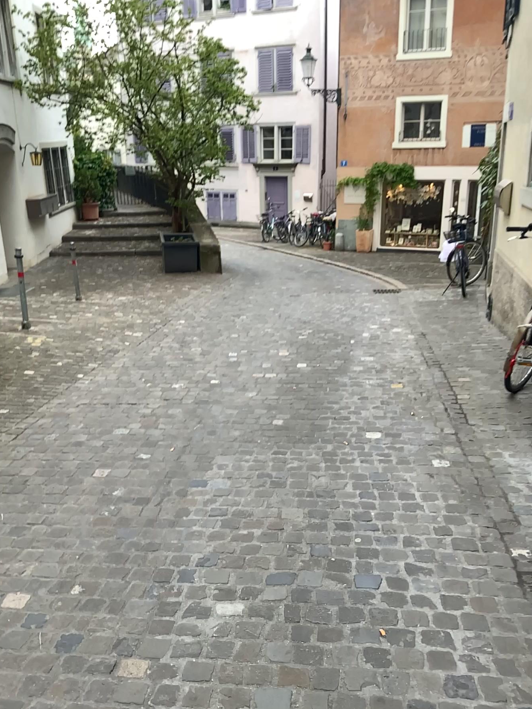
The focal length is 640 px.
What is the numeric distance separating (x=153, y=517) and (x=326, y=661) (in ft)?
3.92

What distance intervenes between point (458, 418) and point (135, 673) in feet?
8.88

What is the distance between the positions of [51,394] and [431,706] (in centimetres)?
363

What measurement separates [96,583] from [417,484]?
1605 millimetres

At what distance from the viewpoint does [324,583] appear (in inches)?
95.3

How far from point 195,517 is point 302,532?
0.51 meters

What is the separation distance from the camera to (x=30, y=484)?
333cm

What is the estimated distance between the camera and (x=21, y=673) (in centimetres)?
201

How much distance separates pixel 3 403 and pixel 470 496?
10.6 ft

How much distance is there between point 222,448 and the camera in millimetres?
3694

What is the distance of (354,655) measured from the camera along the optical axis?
2047mm

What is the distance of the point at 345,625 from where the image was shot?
2.19m

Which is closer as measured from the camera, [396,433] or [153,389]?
[396,433]

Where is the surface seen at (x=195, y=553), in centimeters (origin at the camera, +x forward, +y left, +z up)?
(266, 30, -83)

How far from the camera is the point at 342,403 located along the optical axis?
14.7 feet

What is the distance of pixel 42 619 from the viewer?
89.2 inches

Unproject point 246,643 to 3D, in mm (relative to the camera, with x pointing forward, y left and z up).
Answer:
(2116, 66, -962)

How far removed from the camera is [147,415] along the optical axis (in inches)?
169

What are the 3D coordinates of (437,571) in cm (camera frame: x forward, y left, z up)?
(247, -66, -84)
